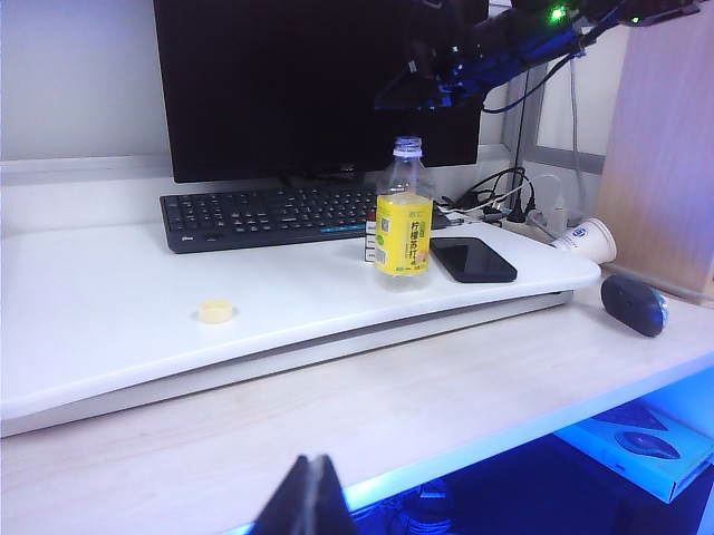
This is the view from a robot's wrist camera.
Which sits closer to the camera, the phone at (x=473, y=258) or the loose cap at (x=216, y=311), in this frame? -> The loose cap, it seems.
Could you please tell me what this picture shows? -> It shows a white desk workspace with a monitor and various everyday items, with part of a robot arm overhead.
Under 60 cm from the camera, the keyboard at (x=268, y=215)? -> Nope.
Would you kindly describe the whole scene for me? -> A black monitor and keyboard sit on a raised white desktop, with a yellow-labelled bottle and a black phone in front of them. A small pale yellow round piece lies to the left, while a paper cup lies on its side to the right near some cables. Blue light glows beneath the desk, and a dark robot arm reaches in from the upper right.
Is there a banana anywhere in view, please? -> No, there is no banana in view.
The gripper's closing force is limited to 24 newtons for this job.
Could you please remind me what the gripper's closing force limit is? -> 24 newtons.
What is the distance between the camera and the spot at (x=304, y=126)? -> The spot at (x=304, y=126) sits about 81.0 cm away.
